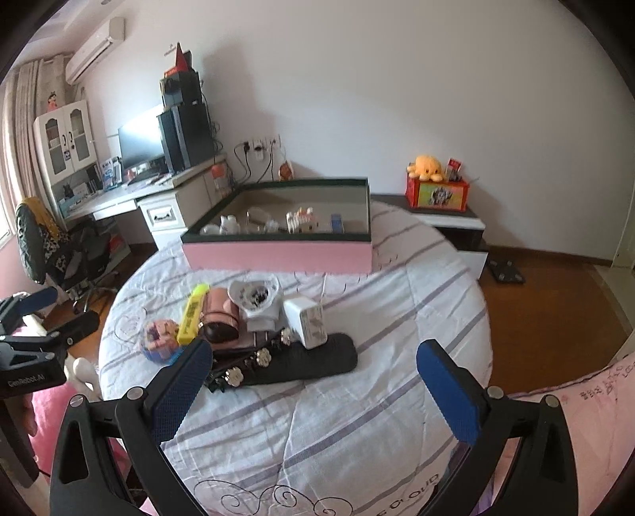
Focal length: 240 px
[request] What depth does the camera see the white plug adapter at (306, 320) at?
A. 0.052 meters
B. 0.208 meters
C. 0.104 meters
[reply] B
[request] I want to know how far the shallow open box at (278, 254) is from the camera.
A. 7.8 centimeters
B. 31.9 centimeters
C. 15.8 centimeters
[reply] B
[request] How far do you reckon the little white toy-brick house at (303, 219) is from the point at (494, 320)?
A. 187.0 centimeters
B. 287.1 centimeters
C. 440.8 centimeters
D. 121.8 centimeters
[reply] D
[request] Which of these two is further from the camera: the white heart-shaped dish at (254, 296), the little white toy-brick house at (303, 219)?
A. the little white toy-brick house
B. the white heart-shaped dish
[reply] A
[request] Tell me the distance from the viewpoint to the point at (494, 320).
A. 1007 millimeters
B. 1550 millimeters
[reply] A
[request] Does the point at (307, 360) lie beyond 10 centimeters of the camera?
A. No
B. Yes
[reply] B
